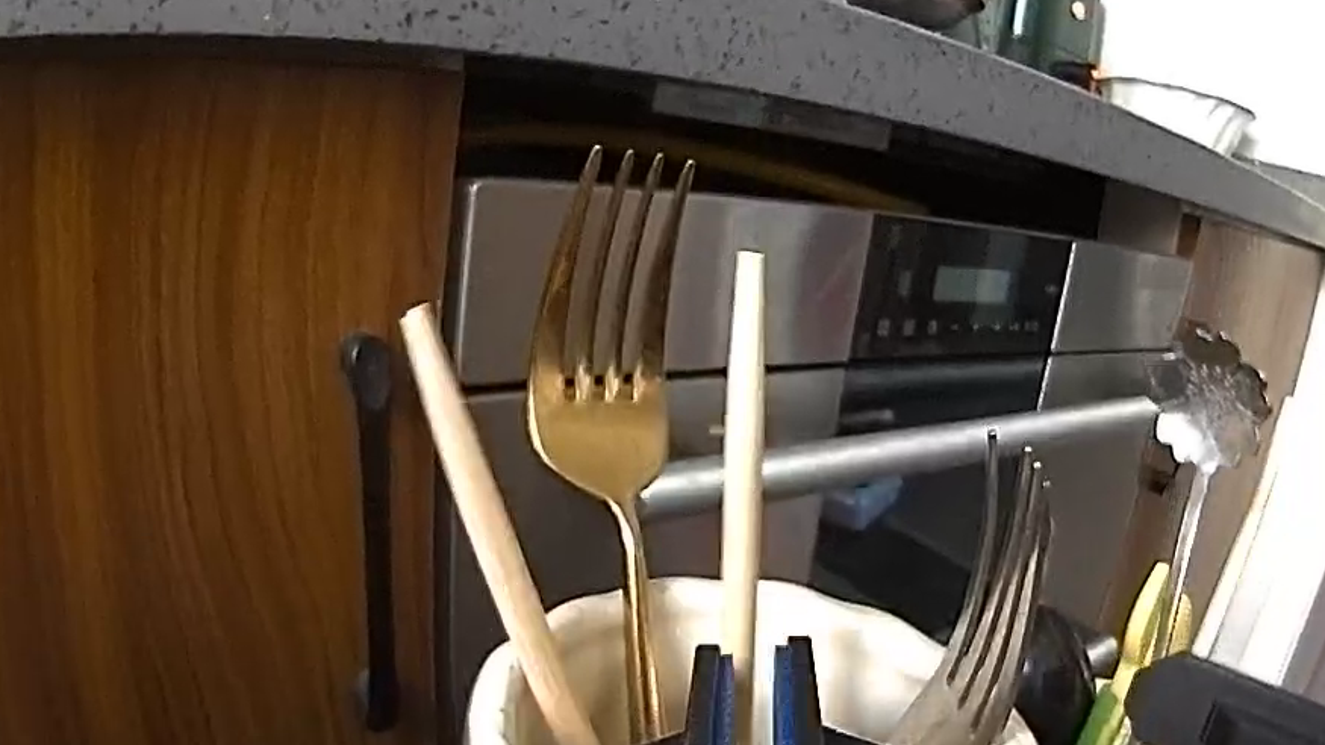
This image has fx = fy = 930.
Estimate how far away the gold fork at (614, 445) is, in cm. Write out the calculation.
Physical size ~ 2.4 cm
Opposite edges: (533, 441), (668, 448)
Apparent size = sqrt((668 - 533)**2 + (448 - 441)**2) = 135 px
Distance = focal length * physical size / apparent size = 930 * 2.4 / 135 = 16.5 cm
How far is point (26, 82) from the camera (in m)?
0.18
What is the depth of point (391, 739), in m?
0.34
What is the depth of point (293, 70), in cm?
24.0
